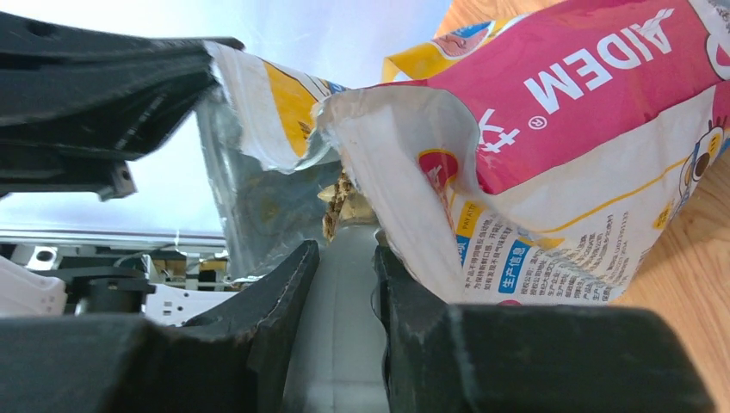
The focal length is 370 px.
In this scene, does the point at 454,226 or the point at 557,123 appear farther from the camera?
the point at 454,226

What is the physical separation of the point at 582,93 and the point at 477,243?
0.08 m

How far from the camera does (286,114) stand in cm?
18.2

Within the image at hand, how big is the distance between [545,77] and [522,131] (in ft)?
0.12

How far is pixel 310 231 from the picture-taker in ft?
0.86

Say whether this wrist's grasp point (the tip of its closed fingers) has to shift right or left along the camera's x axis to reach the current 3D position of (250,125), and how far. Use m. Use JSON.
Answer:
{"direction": "left", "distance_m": 0.045}

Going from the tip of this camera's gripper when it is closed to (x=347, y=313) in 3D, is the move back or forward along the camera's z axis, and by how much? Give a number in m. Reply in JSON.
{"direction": "back", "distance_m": 0.046}

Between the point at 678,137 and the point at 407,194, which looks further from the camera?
the point at 678,137

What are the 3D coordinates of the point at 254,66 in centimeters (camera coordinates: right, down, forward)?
(-5.4, -6.9, 18.5)

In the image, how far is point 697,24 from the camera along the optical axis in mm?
192

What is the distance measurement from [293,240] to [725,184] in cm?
27.0

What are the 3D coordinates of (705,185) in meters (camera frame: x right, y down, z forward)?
(0.215, -0.012, 0.229)

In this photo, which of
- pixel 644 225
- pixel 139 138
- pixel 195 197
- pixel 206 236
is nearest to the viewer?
pixel 644 225

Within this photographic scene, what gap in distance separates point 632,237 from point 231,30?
0.53 metres

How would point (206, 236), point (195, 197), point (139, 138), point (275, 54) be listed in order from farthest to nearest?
point (206, 236) → point (195, 197) → point (275, 54) → point (139, 138)

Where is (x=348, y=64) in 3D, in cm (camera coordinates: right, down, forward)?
(-2.1, -22.3, 58.7)

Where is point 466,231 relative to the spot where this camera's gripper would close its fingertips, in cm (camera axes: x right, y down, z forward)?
(5.6, -0.5, 2.7)

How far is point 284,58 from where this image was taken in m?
0.56

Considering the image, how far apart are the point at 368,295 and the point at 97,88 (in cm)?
14.1

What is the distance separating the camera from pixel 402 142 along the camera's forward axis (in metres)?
0.12

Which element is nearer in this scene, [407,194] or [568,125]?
[407,194]

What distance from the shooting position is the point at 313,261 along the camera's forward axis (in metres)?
0.13

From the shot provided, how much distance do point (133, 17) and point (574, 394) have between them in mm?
601

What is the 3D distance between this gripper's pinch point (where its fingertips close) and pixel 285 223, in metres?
0.11

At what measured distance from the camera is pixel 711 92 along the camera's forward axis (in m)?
0.18

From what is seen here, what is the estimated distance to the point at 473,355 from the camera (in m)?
0.03

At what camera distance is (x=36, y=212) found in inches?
28.50
